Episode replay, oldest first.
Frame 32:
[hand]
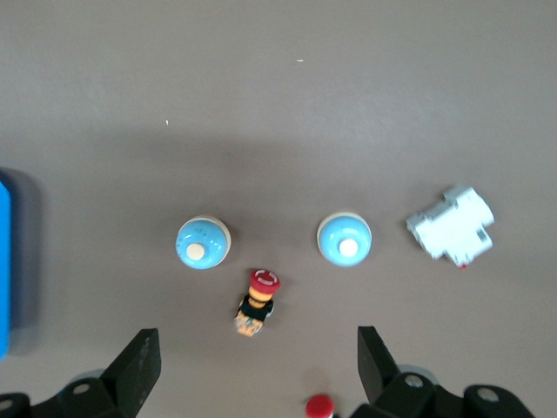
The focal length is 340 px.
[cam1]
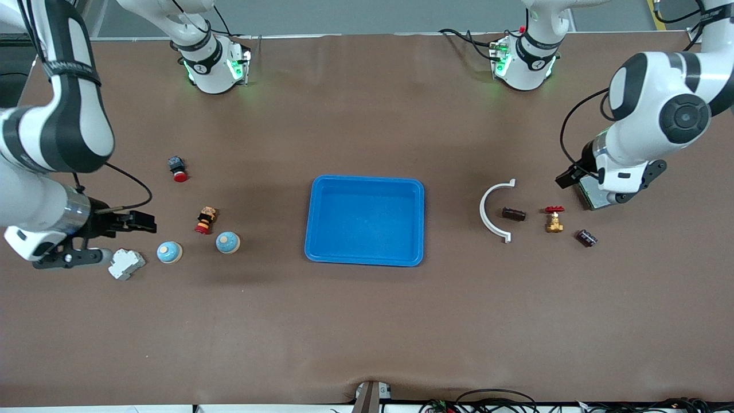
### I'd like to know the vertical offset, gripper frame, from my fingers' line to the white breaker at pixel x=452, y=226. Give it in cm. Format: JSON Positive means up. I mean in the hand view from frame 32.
{"up_cm": 1.9}

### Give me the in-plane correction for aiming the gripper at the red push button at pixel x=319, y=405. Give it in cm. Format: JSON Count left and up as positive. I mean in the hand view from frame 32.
{"left_cm": -6.5, "up_cm": -22.8}

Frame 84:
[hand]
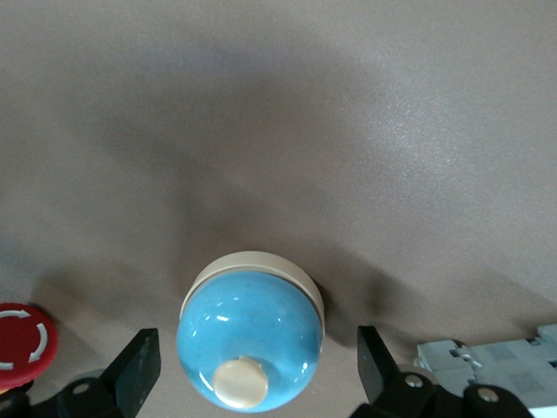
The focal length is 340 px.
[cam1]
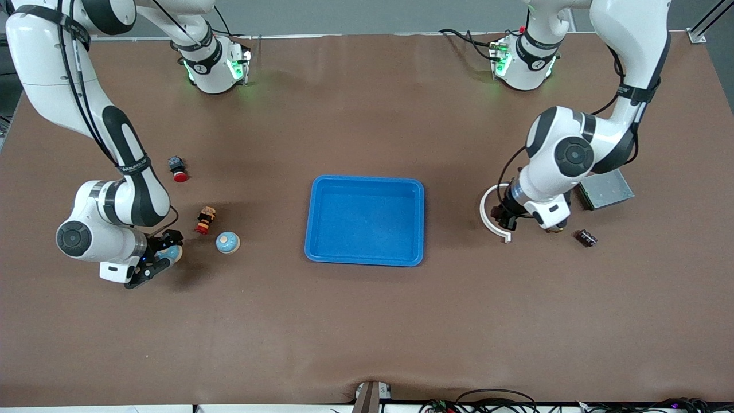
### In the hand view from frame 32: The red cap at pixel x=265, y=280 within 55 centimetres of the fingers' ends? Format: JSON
{"answer": true}

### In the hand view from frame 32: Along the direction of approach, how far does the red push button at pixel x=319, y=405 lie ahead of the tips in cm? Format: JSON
{"answer_cm": 25.2}

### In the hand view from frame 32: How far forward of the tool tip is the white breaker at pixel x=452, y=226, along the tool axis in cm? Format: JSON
{"answer_cm": 20.0}

